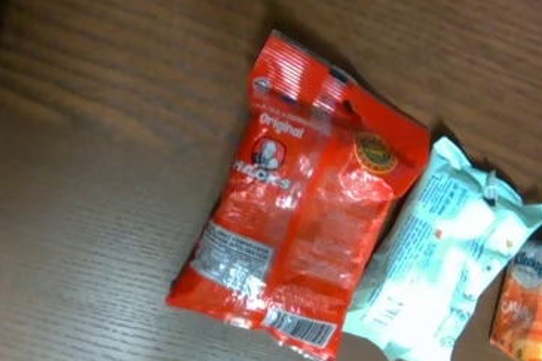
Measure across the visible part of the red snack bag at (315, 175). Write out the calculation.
Actual size ≈ 15.0 cm
Opposite edges: (257, 327), (352, 81)
Size in pixels = √((352 - 257)² + (327 - 81)²) = 264 px
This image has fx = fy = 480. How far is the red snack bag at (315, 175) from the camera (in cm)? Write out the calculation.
Depth = focal length · actual size / size in pixels = 480 · 15.0 / 264 = 27.3 cm
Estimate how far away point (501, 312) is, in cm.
31.5
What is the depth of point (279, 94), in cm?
25.8
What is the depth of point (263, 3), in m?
0.271
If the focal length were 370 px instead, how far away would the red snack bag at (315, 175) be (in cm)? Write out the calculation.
Depth = focal length · actual size / size in pixels = 370 · 15.0 / 264 = 21.0 cm
